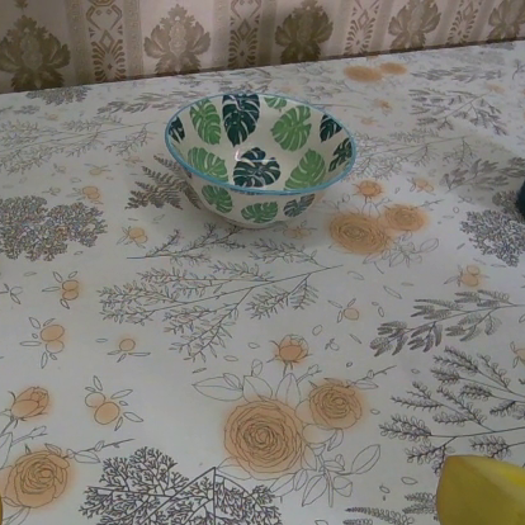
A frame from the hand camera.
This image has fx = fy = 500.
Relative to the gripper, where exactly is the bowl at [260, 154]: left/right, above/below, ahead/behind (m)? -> 0.036 m right, 0.012 m up and 0.316 m forward to get there.
